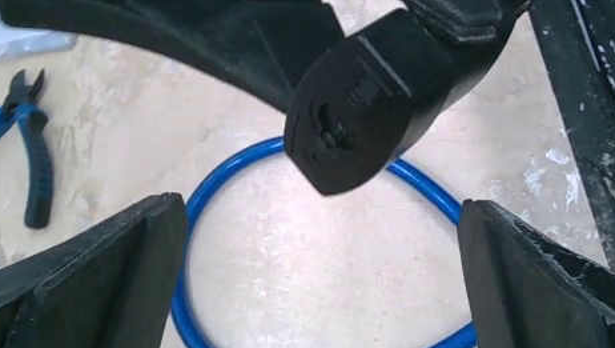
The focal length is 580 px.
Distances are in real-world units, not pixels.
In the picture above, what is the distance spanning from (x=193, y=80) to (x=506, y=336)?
39.9cm

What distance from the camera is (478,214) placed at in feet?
0.441

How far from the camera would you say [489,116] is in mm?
384

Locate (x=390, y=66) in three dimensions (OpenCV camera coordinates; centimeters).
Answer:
(1.8, -2.3, 11.8)

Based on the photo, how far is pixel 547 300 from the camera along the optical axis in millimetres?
88

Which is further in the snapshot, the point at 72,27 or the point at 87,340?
the point at 72,27

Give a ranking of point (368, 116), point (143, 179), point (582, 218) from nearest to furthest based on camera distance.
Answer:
point (368, 116)
point (582, 218)
point (143, 179)

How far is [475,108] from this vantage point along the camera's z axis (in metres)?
0.389

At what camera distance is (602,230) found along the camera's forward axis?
0.336 meters

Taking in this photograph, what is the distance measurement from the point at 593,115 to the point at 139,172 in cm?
33.2

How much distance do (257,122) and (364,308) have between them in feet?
0.528

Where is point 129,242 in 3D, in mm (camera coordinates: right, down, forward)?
(-35, 13, 118)

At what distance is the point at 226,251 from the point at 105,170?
0.430 ft

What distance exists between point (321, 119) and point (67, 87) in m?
0.433

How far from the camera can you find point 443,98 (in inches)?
4.97

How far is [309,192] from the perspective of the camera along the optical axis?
405 millimetres

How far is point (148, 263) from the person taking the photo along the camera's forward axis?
0.129m

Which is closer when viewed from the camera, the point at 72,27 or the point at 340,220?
the point at 72,27

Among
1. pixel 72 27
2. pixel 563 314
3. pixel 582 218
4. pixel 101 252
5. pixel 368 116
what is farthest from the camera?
pixel 582 218

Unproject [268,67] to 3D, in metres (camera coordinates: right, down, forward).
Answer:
(-0.012, -0.033, 0.176)

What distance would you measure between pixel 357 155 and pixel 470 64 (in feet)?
0.112

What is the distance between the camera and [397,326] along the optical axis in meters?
0.355

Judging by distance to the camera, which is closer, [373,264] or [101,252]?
[101,252]
